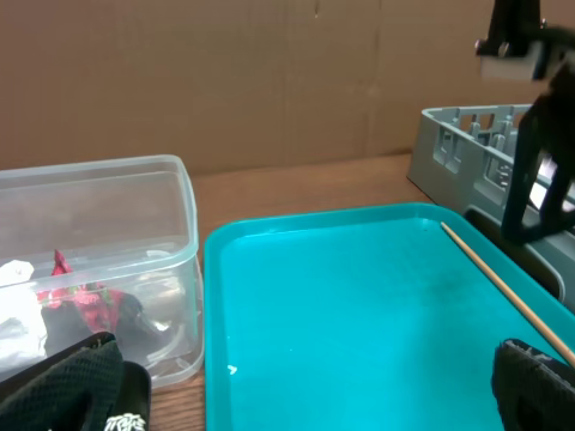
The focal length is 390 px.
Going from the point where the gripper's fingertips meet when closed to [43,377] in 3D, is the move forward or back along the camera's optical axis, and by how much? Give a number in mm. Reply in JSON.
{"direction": "back", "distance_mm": 24}

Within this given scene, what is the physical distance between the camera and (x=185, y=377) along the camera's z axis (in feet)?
0.933

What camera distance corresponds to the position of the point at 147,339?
264mm

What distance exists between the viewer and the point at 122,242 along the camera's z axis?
41.4 cm

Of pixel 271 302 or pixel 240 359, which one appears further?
pixel 271 302

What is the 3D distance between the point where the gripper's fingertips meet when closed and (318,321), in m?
0.245

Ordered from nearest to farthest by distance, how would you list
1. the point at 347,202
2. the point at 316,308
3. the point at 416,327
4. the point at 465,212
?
the point at 416,327 < the point at 316,308 < the point at 465,212 < the point at 347,202

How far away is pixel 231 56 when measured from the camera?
0.536 metres

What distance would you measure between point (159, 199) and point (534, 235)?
0.328 metres

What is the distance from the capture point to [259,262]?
405 millimetres

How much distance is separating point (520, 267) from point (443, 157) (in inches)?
7.01

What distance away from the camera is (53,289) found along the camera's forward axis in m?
0.224

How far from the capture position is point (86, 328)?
0.243 meters

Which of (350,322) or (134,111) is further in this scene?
(134,111)

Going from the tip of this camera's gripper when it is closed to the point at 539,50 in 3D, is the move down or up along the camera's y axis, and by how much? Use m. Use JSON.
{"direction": "up", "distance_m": 0.129}

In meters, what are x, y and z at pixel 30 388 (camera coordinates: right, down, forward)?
(-0.044, 0.029, 0.068)

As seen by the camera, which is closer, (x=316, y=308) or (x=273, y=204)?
(x=316, y=308)

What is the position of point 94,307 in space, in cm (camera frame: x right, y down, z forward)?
(-11.5, 5.5, 23.7)

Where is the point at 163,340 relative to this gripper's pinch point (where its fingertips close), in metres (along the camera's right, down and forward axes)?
(-0.089, 0.052, 0.176)

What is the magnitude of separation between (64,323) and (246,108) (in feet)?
1.347

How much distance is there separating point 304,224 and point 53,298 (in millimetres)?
280

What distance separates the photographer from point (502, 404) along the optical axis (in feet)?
0.291

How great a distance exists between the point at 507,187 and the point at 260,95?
0.353m

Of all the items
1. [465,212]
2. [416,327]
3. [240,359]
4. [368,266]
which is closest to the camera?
[240,359]

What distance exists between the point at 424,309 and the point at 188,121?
41.0 centimetres

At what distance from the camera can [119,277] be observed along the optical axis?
0.760ft

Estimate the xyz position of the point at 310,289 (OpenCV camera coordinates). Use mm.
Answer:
(23, 70, 368)
